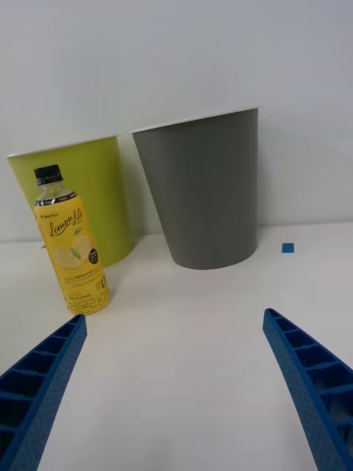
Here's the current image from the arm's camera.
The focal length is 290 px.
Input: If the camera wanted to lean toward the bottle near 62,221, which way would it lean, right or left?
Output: left
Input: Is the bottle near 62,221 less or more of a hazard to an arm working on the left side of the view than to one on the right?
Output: more
